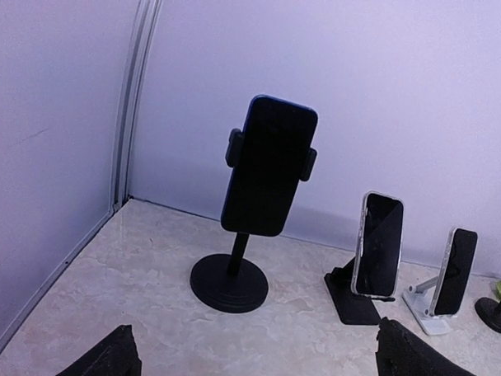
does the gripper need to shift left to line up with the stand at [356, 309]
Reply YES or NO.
NO
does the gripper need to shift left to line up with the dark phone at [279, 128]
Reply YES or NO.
NO
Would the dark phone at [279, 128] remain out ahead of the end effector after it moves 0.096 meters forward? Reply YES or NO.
YES
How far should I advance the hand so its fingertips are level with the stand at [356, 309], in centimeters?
22.6 centimeters
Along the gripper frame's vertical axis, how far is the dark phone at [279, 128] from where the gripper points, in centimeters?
up: 2.7 centimeters
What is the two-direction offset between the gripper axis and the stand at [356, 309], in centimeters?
right: 15.7 centimeters / down: 24.4 centimeters
